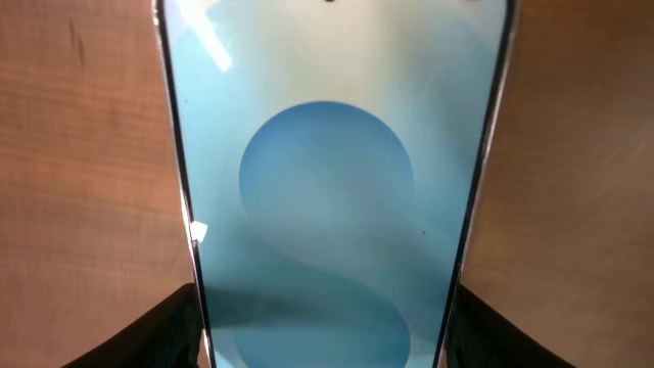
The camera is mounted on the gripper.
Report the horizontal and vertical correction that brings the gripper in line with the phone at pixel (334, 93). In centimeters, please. 0.2 centimetres right, 5.9 centimetres up
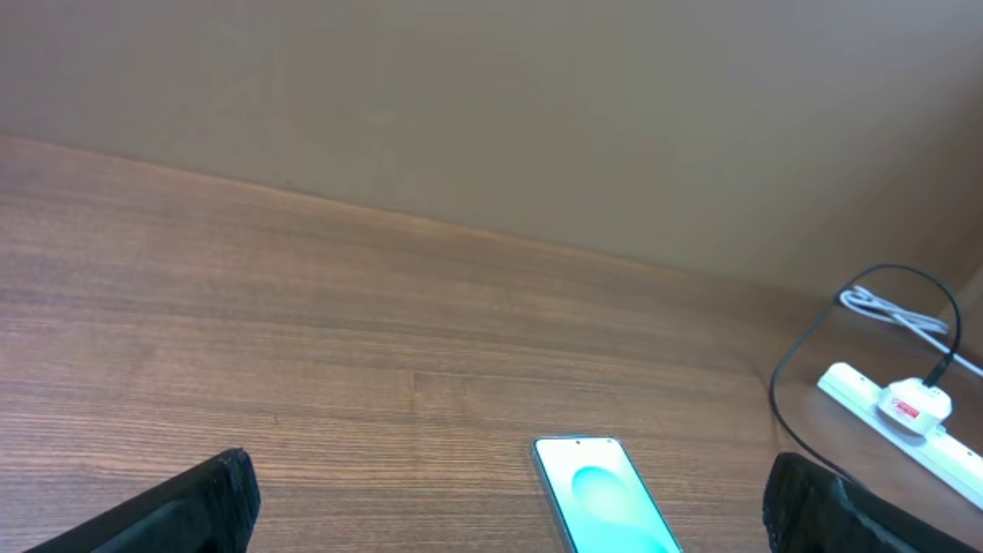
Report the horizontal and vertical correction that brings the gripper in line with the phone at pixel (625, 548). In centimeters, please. 6.2 centimetres right, 19.4 centimetres down
